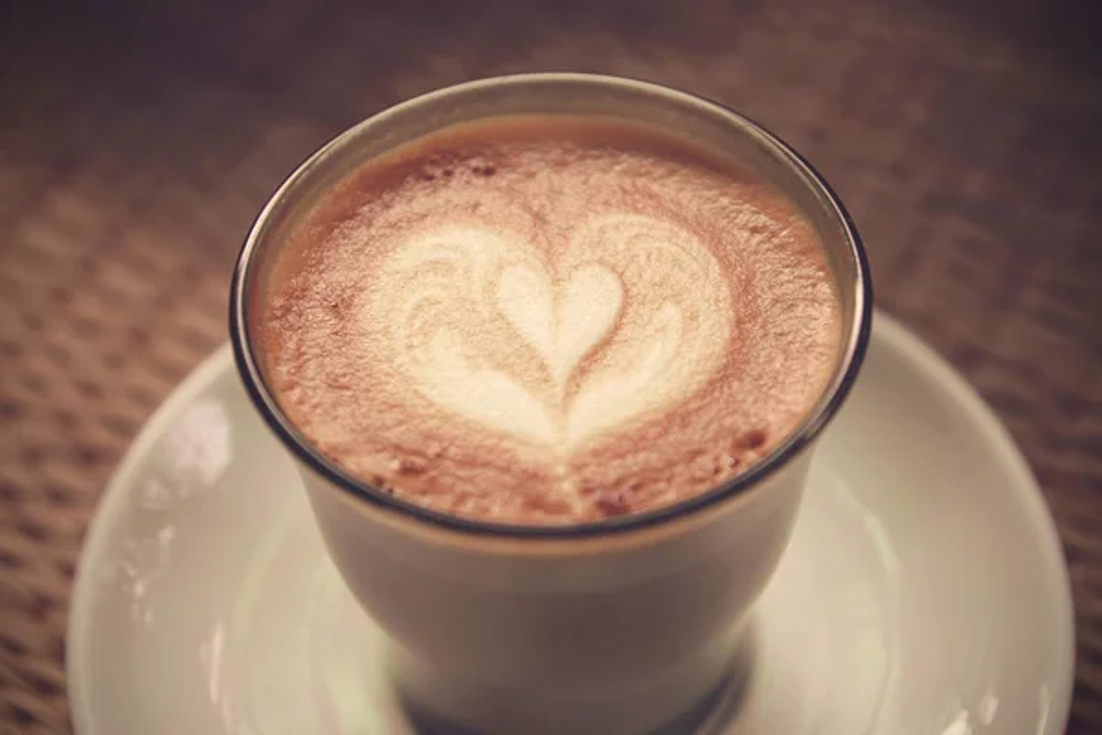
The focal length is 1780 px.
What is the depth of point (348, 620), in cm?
28.6
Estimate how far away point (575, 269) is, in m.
0.266
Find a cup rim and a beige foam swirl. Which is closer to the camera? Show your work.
Cup rim: pixel (599, 526), depth ≈ 21.7 cm
Beige foam swirl: pixel (557, 326), depth ≈ 25.9 cm
Depths: 21.7 < 25.9
Closer to the camera: cup rim
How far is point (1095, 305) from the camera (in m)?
0.334
